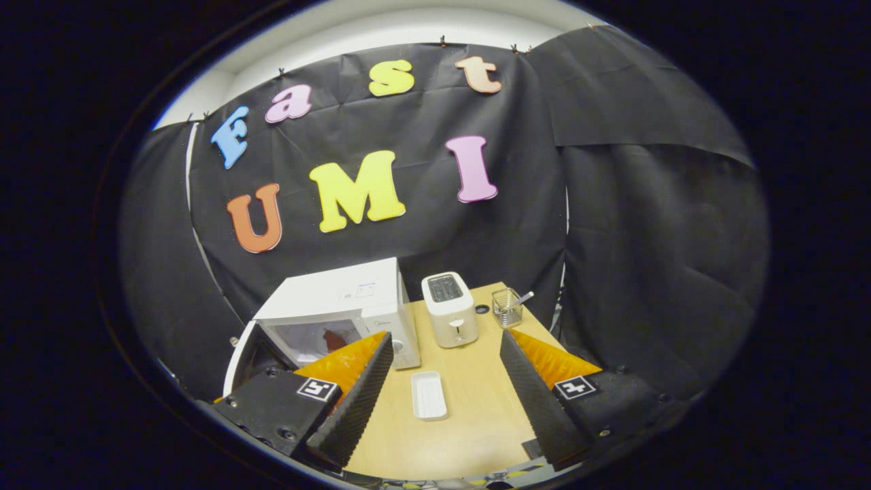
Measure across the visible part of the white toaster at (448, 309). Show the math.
Physical size ~ 11.7 cm
Opposite edges: (429, 315), (473, 302)
Apparent size = sqrt((473 - 429)**2 + (315 - 302)**2) = 46 px
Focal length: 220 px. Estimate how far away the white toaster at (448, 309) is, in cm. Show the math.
Depth = focal length * physical size / apparent size = 220 * 11.7 / 46 = 56.0 cm
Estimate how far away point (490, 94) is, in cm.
71.9
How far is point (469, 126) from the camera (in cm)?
76.6
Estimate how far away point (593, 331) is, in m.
0.892
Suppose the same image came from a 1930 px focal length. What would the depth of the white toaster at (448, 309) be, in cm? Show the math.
Depth = focal length * physical size / apparent size = 1930 * 11.7 / 46 = 490.9 cm
